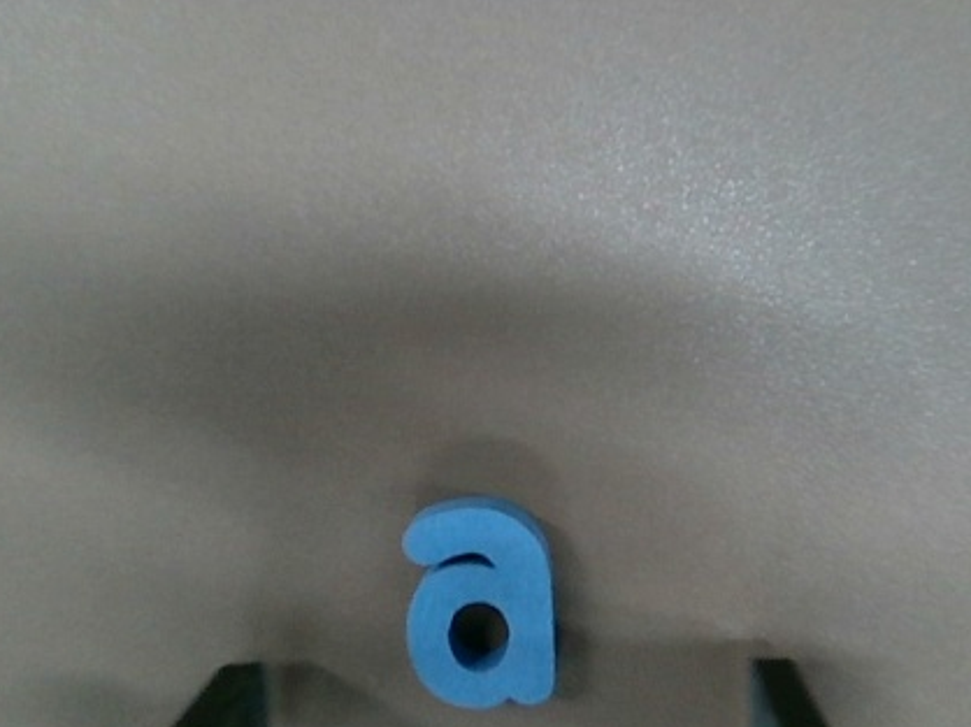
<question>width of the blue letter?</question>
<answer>It's about 2.1 cm across.</answer>
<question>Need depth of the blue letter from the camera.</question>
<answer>Roughly 13.7 cm from the viewpoint.</answer>
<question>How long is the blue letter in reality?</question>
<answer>3.2 cm, roughly.</answer>
